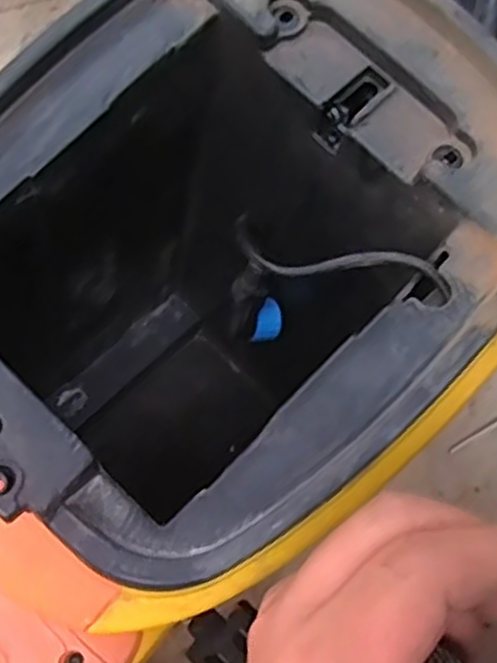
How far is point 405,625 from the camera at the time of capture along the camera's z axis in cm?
17.9

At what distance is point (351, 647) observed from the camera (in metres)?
0.18

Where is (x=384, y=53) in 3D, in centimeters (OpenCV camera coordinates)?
(6.7, -13.6, 36.6)

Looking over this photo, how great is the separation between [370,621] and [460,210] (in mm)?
218

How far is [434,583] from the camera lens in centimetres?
18.1

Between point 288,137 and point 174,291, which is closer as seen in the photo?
point 288,137

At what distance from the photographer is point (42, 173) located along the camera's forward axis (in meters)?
0.36

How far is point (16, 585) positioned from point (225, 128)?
0.889 feet

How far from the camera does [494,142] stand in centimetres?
35.4

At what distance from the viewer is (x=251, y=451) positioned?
324 millimetres

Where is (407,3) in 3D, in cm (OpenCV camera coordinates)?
(7.8, -16.2, 36.8)

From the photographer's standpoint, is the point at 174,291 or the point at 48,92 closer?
the point at 48,92

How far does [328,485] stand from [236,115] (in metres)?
0.22

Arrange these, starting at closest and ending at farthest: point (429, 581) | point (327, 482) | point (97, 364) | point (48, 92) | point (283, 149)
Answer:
point (429, 581)
point (327, 482)
point (48, 92)
point (283, 149)
point (97, 364)

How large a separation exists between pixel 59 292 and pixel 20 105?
0.14 metres

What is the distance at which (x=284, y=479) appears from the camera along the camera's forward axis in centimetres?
32.2

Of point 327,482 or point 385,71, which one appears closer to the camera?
point 327,482

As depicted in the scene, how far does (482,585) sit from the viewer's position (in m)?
0.18

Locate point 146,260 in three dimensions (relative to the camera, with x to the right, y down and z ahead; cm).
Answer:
(-7.6, -5.3, 55.6)

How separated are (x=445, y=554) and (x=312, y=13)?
0.29m

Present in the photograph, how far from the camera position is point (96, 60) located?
0.36 meters

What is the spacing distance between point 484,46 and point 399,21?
4.5 cm

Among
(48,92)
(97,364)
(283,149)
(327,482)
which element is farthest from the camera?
(97,364)
